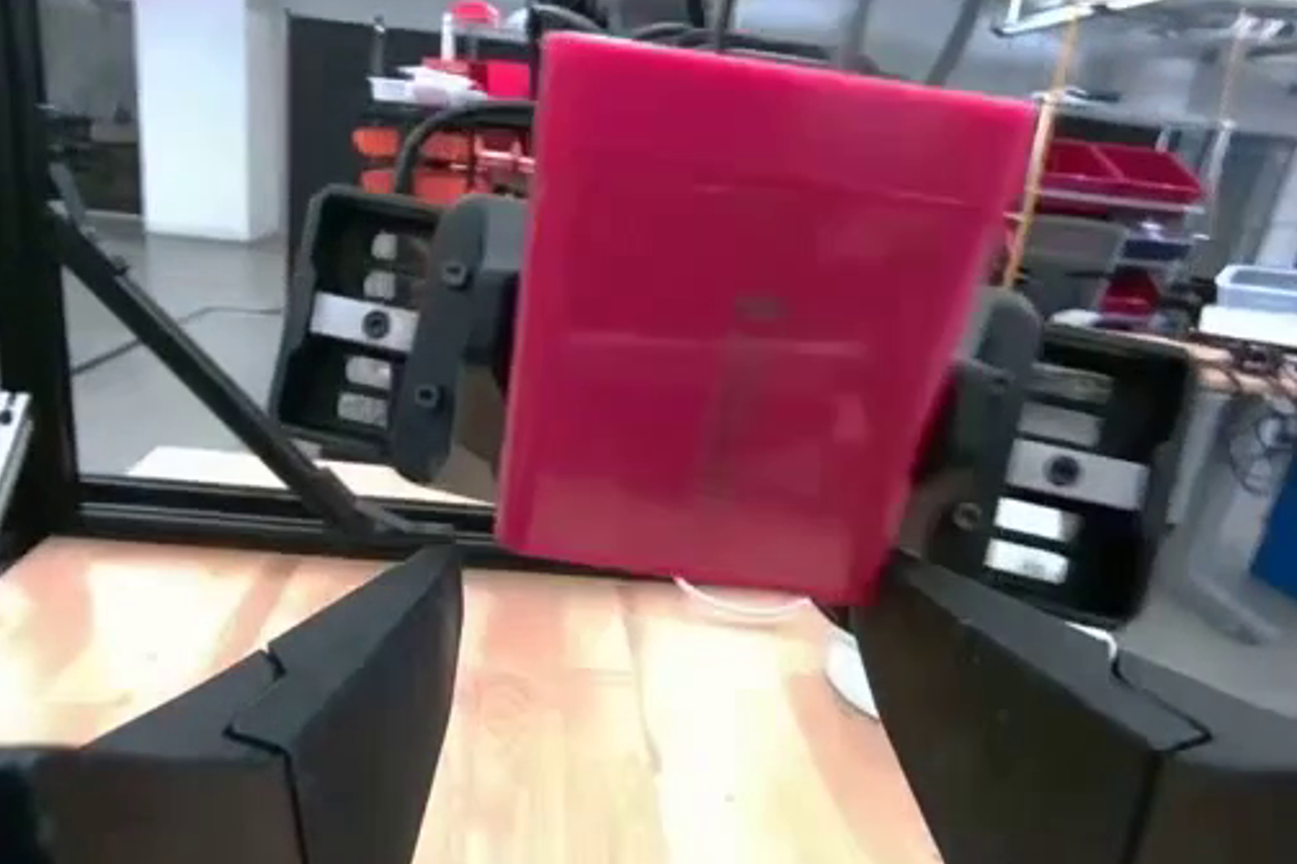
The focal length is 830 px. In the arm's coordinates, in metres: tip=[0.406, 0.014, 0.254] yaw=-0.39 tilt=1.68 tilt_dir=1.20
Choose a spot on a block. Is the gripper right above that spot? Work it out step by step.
Block: at (764, 315)
Where the gripper would land: below the image
Gap right in the image ≈ 0.006 m
Gap up in the image ≈ -0.018 m (measured in the arm's xy plane; from this camera angle, the point appears above the landing spot)
Image right, in the arm's axes = (cos(yaw), sin(yaw)) = (cos(-0.39), sin(-0.39)) = (0.925, -0.380)
Image up, in the arm's axes = (-sin(yaw), cos(yaw)) = (0.380, 0.925)
Move = gap right × image right + gap up × image up = 0.006 × (0.925, -0.380) + (-0.018) × (0.380, 0.925) = (-0.001, -0.019) m
Goal = tip + move = (0.406, 0.014) + (-0.001, -0.019) = (0.405, -0.005) m
Distance to move = √((-0.001)² + (-0.019)²) = 0.019 m
Lined up (within 0.02 m)? 0.019 < 0.02, so yes
